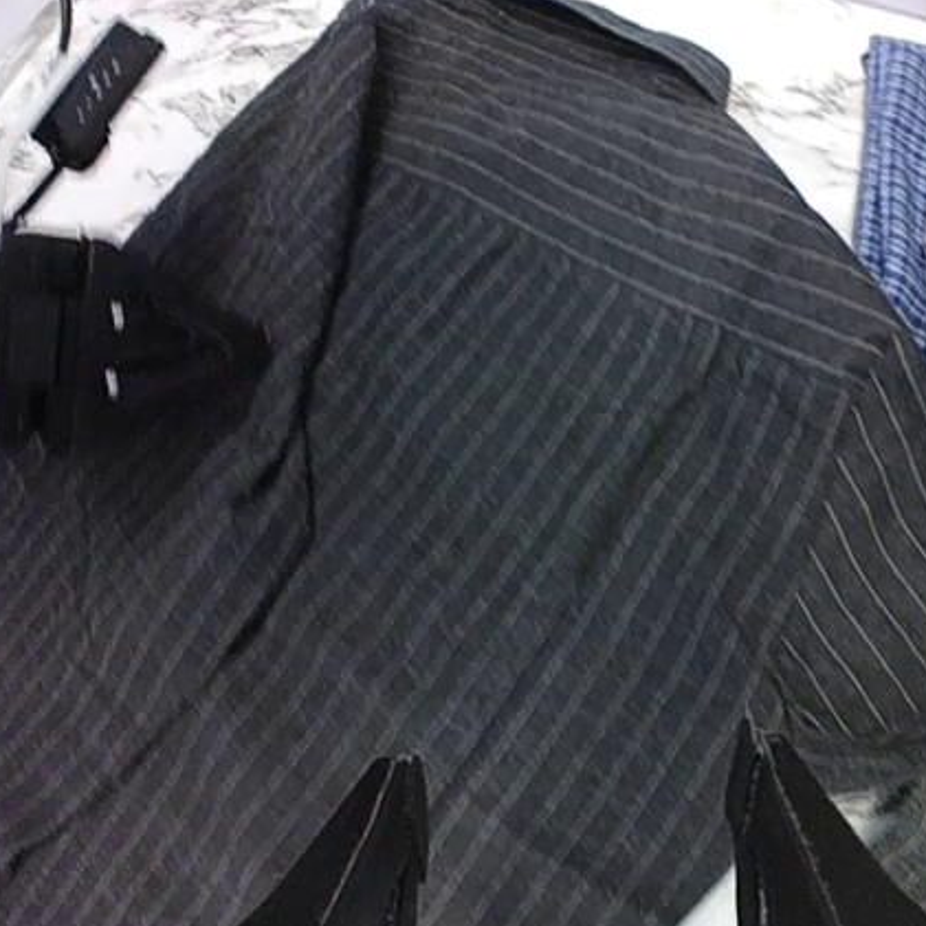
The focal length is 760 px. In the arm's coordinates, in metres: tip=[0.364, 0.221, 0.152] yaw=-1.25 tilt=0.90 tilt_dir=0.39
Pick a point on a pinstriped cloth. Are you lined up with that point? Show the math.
Pinstriped cloth: pixel (597, 478)
Spot straight below the gripper: (591, 762)
Gap right in the picture ≈ 0.004 m
Gap up in the picture ≈ 0.094 m
Picture right, in the arm's axes = (cos(yaw), sin(yaw)) = (cos(-1.25), sin(-1.25)) = (0.315, -0.949)
Picture up, in the arm's axes = (-sin(yaw), cos(yaw)) = (0.949, 0.315)
Move = gap right × picture right + gap up × picture up = 0.004 × (0.315, -0.949) + 0.094 × (0.949, 0.315) = (0.090, 0.026) m
Target = tip + move = (0.364, 0.221) + (0.090, 0.026) = (0.454, 0.247) m
Distance to move = √(0.090² + 0.026²) = 0.094 m
Lined up (within 0.02 m)? 0.094 ≥ 0.02, so no
